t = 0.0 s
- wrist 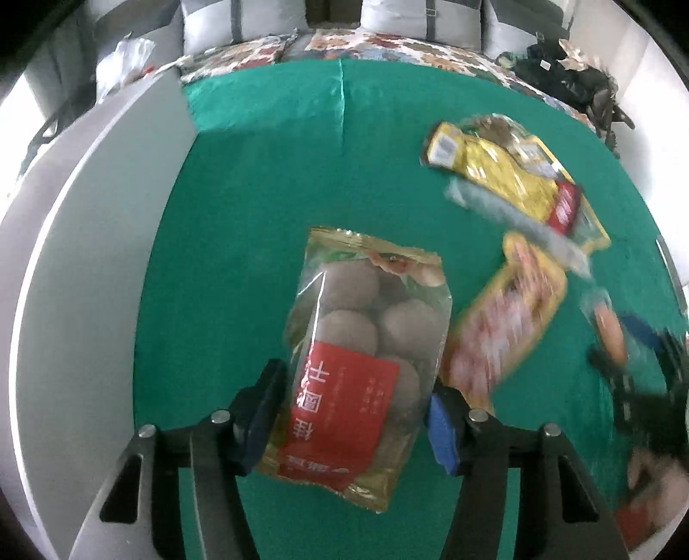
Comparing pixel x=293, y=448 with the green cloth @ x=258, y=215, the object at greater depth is the green cloth @ x=258, y=215.
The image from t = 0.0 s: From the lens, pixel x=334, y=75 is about 0.291m away.
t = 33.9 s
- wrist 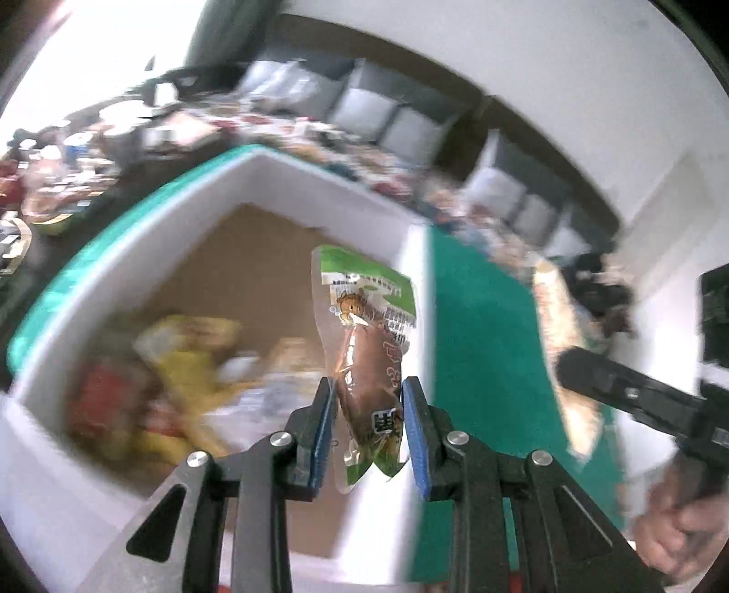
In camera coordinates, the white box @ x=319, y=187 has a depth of 0.395m.
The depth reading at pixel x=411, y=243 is 0.407m.
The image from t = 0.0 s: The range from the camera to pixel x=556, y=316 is 0.164m.
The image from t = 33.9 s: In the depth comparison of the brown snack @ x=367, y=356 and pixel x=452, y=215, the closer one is the brown snack @ x=367, y=356.
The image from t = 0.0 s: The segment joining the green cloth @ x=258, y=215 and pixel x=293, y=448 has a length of 0.162m.
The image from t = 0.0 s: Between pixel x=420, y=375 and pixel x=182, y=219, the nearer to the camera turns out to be pixel x=420, y=375.
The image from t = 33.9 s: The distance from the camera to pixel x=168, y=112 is 0.553m.
